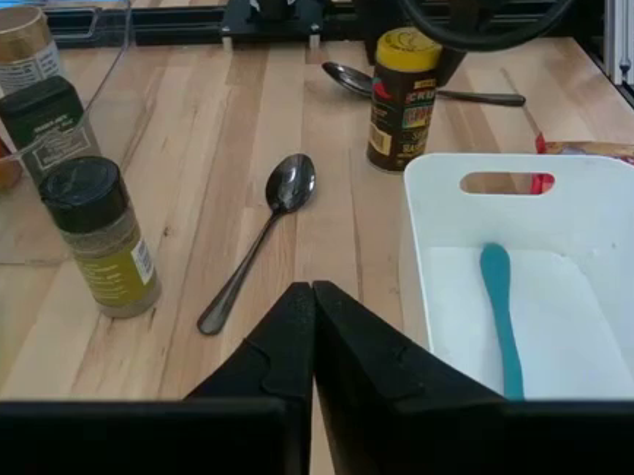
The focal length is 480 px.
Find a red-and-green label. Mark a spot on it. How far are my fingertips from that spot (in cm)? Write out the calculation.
Where the fingertips would meet: at (317, 299), depth ≈ 11.0 cm
Red-and-green label: at (405, 81), depth ≈ 35.0 cm
Forward = object depth - fingertip depth = 35.0 - 11.0 = 24.0 cm
Right of the fingertips ≈ 8.8 cm
Down from the fingertips ≈ -11.9 cm
Total distance = sqrt(forward^2 + right^2 + down^2) = sqrt(24.0^2 + 8.8^2 + (-11.9)^2) = 28.2 cm
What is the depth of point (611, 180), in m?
0.285
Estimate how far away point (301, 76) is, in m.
0.532
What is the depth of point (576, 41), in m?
0.555
